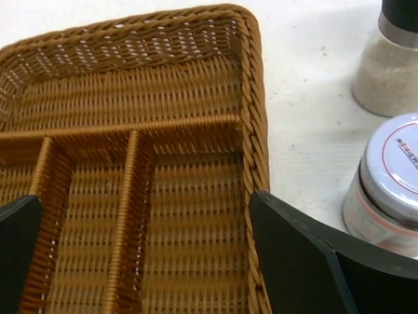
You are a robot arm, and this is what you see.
How far would my fingertips travel in a straight line to get to the pink-lidded jar at pixel column 405, row 182? Roughly is fine. Write numbers in words. Answer: fourteen centimetres
How far is the black-capped shaker at pixel column 411, row 28 in front of your fingers, counting only the gripper's forward direction? Roughly is fine. Write numbers in words. Answer: thirteen centimetres
Side offset from my fingertips to the black-capped shaker at pixel column 411, row 28? Roughly is fine. Write numbers in words. Answer: right by seventeen centimetres
